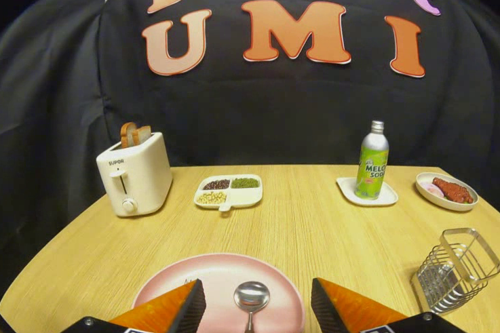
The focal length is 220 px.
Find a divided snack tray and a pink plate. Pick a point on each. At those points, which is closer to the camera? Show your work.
Divided snack tray: at (241, 198), depth ≈ 48.3 cm
Pink plate: at (223, 269), depth ≈ 29.5 cm
Depths: 29.5 < 48.3
Closer: pink plate
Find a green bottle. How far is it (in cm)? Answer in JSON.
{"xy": [374, 145], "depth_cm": 39.8}
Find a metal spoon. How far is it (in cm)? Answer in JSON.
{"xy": [250, 293], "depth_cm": 24.5}
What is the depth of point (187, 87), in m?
0.692
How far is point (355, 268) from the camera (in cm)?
28.6
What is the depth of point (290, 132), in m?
0.735
